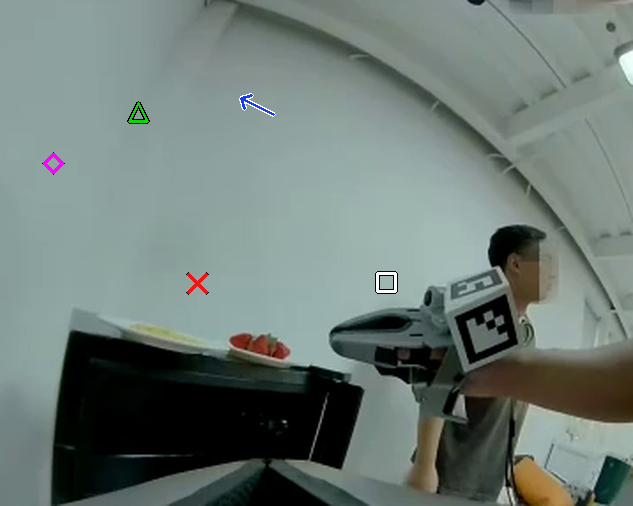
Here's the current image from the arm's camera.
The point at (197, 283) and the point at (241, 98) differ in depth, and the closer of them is the point at (197, 283).
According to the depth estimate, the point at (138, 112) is 95.3 cm from the camera.
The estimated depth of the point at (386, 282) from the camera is 128.4 cm.
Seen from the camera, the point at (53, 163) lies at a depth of 69.5 cm.
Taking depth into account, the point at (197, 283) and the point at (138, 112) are 77.2 cm apart.
